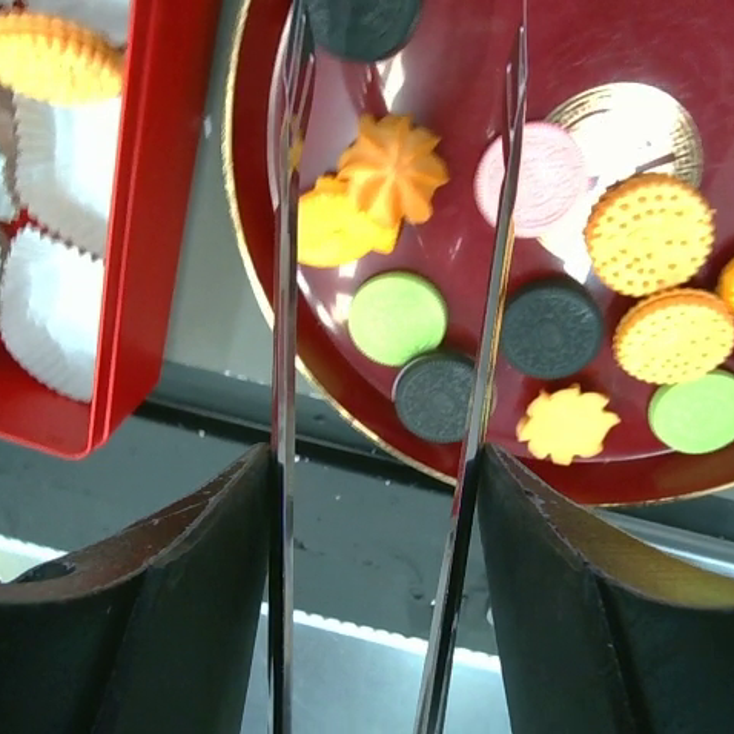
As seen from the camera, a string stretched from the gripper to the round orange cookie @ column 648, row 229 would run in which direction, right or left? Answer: right
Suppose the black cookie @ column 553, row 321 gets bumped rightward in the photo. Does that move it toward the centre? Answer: no
